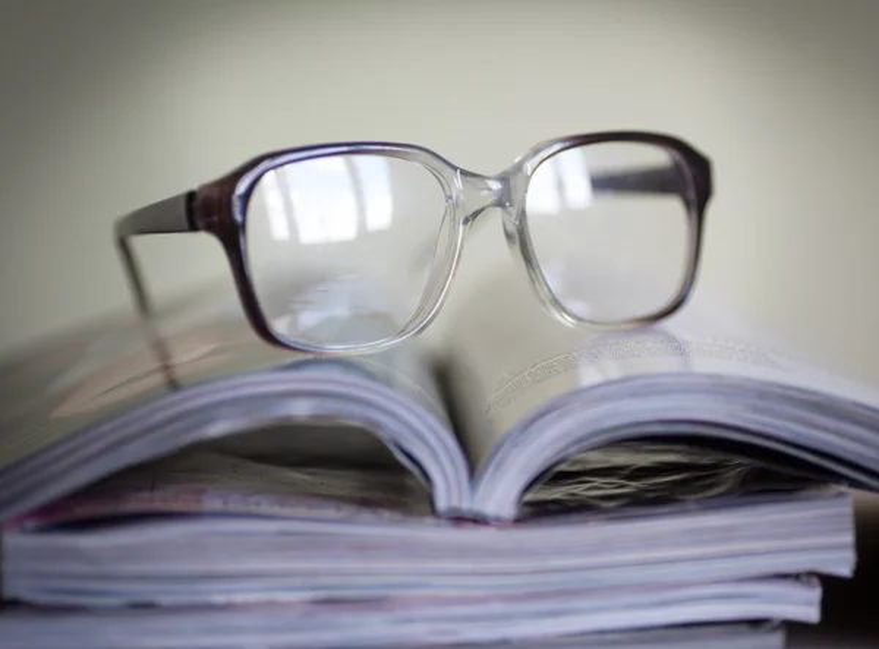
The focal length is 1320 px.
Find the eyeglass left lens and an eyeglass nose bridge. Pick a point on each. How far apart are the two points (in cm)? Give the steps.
Eyeglass left lens: at (345, 246), depth ≈ 36.1 cm
Eyeglass nose bridge: at (482, 195), depth ≈ 35.9 cm
Difference in the image plane ≈ 4.0 cm
Depth difference = 36.1 - 35.9 = 0.2 cm
Total distance = √(difference in the image plane² + depth difference²) = √(4.0² + 0.2²) = 4.0 cm
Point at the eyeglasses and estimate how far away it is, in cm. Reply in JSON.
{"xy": [424, 207], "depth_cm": 36.0}
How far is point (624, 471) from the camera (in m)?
0.326
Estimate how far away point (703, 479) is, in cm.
32.2
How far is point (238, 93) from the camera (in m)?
0.438
